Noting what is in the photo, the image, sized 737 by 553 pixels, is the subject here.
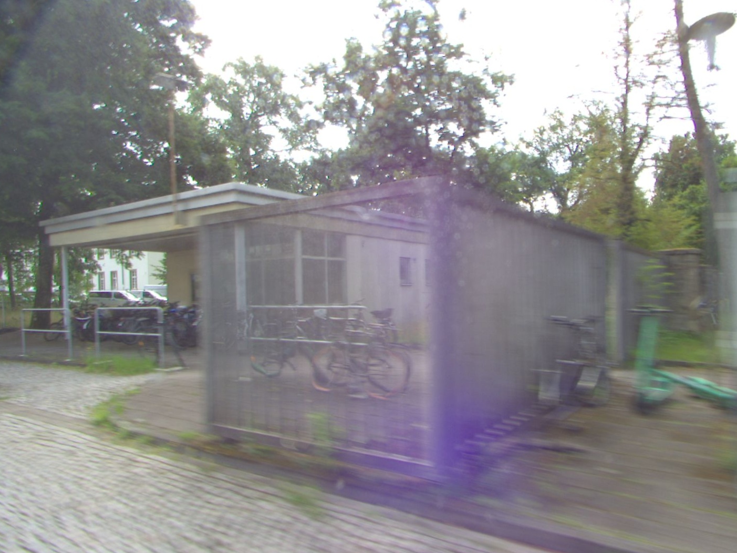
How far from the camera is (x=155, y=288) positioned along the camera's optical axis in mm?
55171

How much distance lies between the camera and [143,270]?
62.8m

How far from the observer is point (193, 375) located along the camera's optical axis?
9027 millimetres

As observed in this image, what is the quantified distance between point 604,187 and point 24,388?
2526cm

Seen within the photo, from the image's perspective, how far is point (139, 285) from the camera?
63.3m

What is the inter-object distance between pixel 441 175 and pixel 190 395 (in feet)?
17.3

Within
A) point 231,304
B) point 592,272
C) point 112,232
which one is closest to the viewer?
point 231,304

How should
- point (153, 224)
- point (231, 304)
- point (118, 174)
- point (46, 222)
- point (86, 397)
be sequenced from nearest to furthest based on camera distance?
point (231, 304), point (86, 397), point (153, 224), point (46, 222), point (118, 174)

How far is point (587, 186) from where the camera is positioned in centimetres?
2481

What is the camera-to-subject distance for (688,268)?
12.2m

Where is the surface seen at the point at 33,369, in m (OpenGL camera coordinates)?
(-7.04, -1.91, -11.56)

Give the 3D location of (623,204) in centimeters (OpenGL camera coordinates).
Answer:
(1319, 360, -2567)

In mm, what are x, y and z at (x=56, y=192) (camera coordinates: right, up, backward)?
(-12026, 3109, -21489)

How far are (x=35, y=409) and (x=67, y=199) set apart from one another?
1735cm

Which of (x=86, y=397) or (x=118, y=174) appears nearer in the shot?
(x=86, y=397)

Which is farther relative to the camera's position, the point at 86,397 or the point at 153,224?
the point at 153,224

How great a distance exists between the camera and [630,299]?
9.16 metres

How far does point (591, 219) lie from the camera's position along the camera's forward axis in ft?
88.5

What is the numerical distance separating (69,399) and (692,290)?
1316 centimetres

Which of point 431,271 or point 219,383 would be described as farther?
point 219,383

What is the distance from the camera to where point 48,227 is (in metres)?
22.2

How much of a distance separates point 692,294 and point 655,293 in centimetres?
156

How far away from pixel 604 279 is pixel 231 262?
547cm
